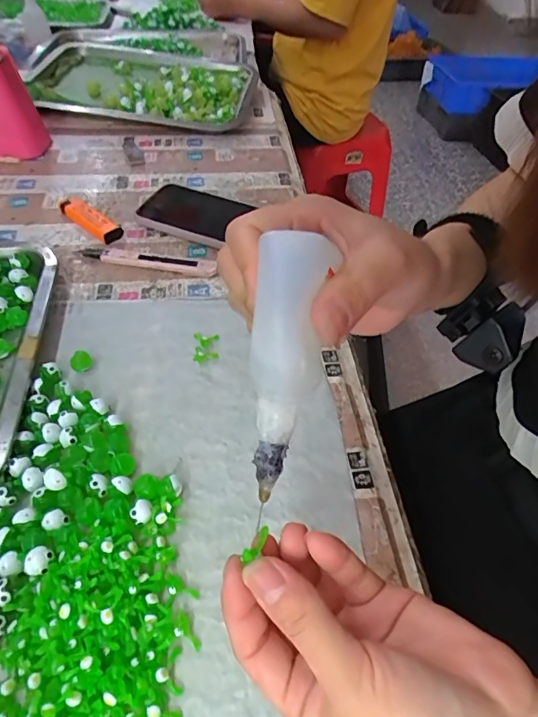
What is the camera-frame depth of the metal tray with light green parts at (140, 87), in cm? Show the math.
Edge pixels: (23, 72), (250, 105)
Real span across the line of sight ≈ 32.8 cm
Span in pixels = √((250 − 23)² + (105 − 72)²) = 229 px
Focal length ≈ 470 px
Depth = focal length × real span ÷ span in pixels = 470 × 32.8 ÷ 229 = 67.3 cm
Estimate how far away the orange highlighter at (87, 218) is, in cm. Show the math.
Edge pixels: (62, 200), (118, 240)
Real span across the line of sight ≈ 7.0 cm
Span in pixels = √((118 − 62)² + (240 − 200)²) = 69 px
Depth = focal length × real span ÷ span in pixels = 470 × 7.0 ÷ 69 = 47.7 cm
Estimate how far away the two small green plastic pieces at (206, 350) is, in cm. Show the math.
Edge pixels: (200, 333), (200, 363)
Real span across the line of sight ≈ 2.5 cm
Span in pixels = 363 − 333 = 30 px
Depth = focal length × real span ÷ span in pixels = 470 × 2.5 ÷ 30 = 39.2 cm
